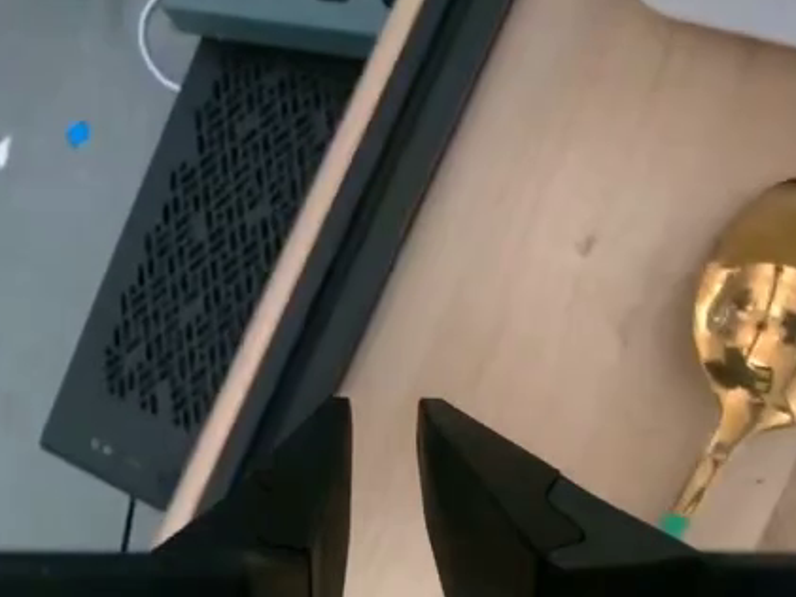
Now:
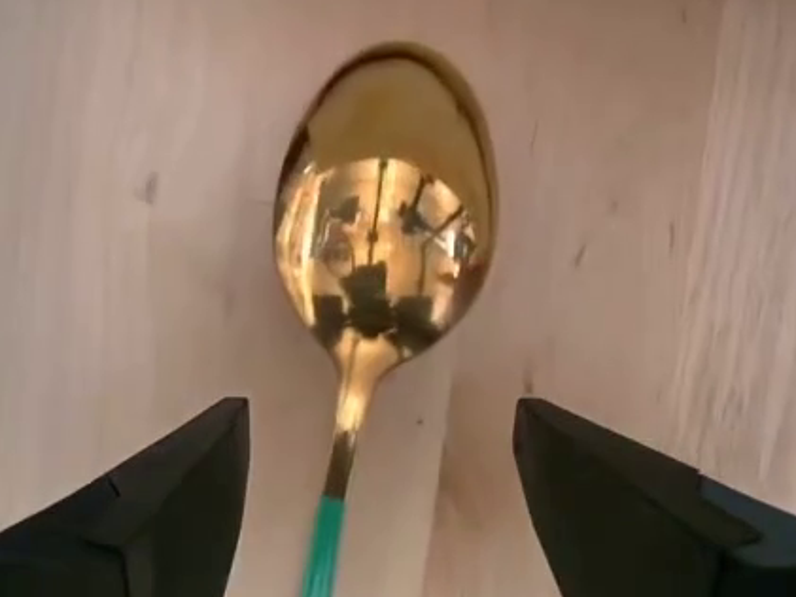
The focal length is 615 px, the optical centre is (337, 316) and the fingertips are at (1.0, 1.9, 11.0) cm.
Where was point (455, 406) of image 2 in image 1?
[794, 476]
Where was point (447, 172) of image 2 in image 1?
out of view
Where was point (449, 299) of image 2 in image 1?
out of view
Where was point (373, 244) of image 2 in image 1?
[760, 332]
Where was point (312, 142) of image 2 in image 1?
[725, 242]
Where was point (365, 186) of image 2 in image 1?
[759, 281]
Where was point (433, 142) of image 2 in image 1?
out of view
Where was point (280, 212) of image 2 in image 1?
[695, 287]
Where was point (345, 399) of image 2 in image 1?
[712, 442]
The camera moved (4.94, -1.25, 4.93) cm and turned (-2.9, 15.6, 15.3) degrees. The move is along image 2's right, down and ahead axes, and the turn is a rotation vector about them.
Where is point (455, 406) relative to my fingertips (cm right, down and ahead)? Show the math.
In image 1: (794, 476)
Lens distortion: small
Without the rotation = (794, 476) rotated by (2.9, -15.6, -15.3) degrees = (590, 336)
Shift in x = 590 − 455 = 135 px
Pixels from centre = 590 − 337 = 253 px
Depth = (focal length × move right − pixels from centre × move ahead) / shift = (615 × 4.94 − 253 × 4.93) / 135 = (3038.1 − 1247.29) / 135 = 1790.81 / 135 = 13.3 cm
Right of the camera = (x − centre x) × depth / focal length = (455 − 337) × 13.3 / 615 = 2.6 cm
Down from the camera = (y − centre y) × depth / focal length = (406 − 316) × 13.3 / 615 = 1.9 cm
From the fingertips = (right, down, depth) − fingertips = (2.6, 1.9, 13.3) − (1.0, 1.9, 11.0) = (1.6, 0.0, 2.3) cm
Between the fingers? no
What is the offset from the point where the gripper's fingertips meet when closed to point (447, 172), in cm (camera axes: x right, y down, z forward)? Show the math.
In image 1: out of view, so can't triangulate
Estimated depth ≈ 11.5 cm
Right of the camera = (x − centre x) × depth / focal length = (447 − 337) × 11.5 / 615 = 2.1 cm
Down from the camera = (y − centre y) × depth / focal length = (172 − 316) × 11.5 / 615 = -2.7 cm
From the fingertips = (right, down, depth) − fingertips = (2.1, -2.7, 11.5) − (1.0, 1.9, 11.0) = (1.1, -4.6, 0.5) cm
Between the fingers? no
